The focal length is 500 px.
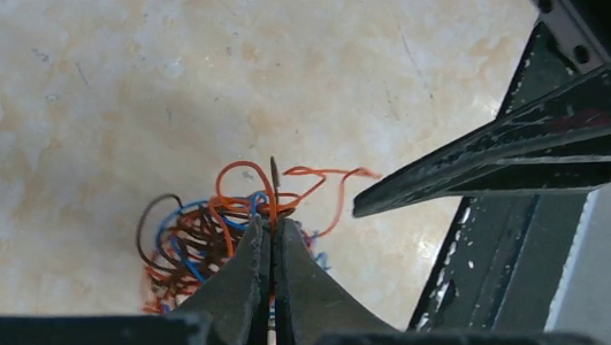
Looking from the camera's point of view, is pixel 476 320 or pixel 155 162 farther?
pixel 476 320

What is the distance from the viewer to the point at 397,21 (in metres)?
0.40

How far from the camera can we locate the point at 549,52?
47.2 cm

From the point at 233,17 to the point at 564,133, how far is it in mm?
267

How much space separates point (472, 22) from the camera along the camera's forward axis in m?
0.43

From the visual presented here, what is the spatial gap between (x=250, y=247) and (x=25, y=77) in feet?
0.75

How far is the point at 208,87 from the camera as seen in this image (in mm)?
323

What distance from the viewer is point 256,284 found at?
9.4 centimetres

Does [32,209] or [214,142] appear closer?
[32,209]

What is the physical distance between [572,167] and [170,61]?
24.3 centimetres

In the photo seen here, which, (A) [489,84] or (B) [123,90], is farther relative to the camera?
(A) [489,84]

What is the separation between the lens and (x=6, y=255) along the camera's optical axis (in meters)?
0.26

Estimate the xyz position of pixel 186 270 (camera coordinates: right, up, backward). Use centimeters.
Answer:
(-7.2, -5.9, -29.6)

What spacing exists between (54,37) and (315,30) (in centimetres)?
17.7

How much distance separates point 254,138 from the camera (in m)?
0.34

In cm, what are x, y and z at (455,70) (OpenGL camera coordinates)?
(12.4, 8.5, -42.1)

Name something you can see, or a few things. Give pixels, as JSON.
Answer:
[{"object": "cables", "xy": [204, 236]}]

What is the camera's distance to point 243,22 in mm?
338
